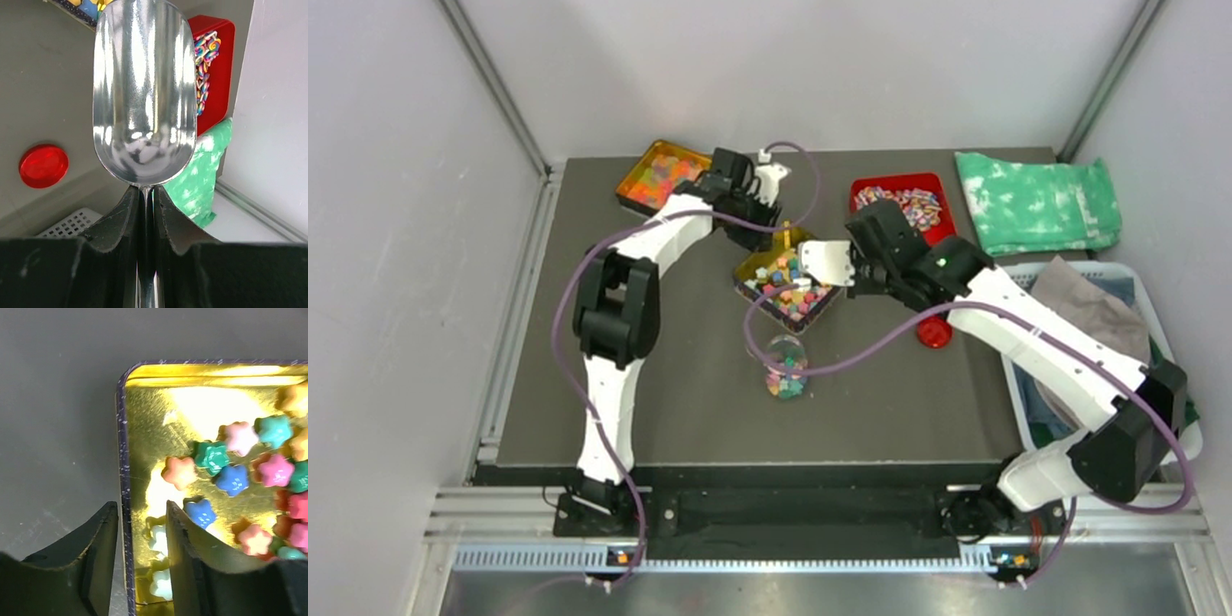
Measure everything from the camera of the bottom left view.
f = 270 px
[request] Jaw opening for the candies near x=276, y=470, in centimetres? Roughly is fine.
[reply] 2
[request] How far from the camera would you say the candies near x=276, y=470 is, in centimetres? Roughly is fine.
[reply] 19
